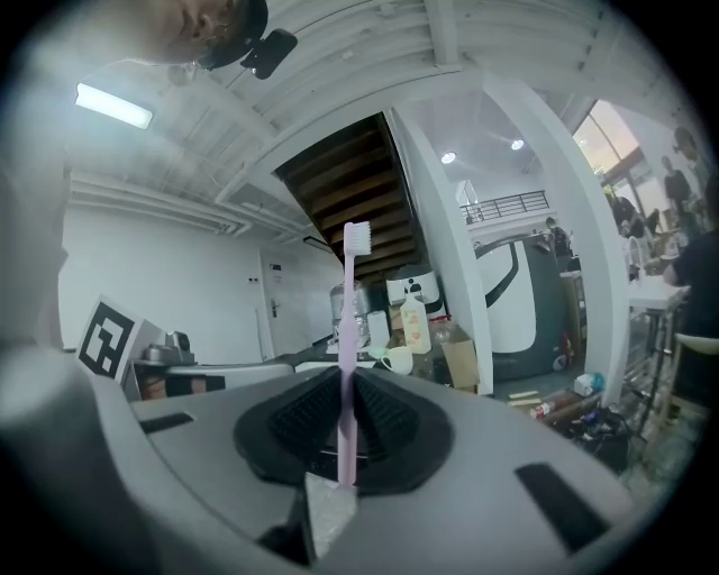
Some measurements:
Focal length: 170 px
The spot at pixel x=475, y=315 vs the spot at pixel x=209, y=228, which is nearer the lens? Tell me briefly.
The spot at pixel x=475, y=315 sits closer.
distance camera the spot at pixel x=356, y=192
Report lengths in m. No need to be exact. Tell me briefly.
The camera is 1.8 m from the spot at pixel x=356, y=192.
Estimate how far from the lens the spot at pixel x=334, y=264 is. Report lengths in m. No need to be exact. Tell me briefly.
I'd estimate 4.2 m.
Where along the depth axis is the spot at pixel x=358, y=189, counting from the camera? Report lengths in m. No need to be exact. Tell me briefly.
It's roughly 1.8 m from the lens.
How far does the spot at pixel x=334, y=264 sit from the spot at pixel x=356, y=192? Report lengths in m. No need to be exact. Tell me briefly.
Estimated: 2.5 m.
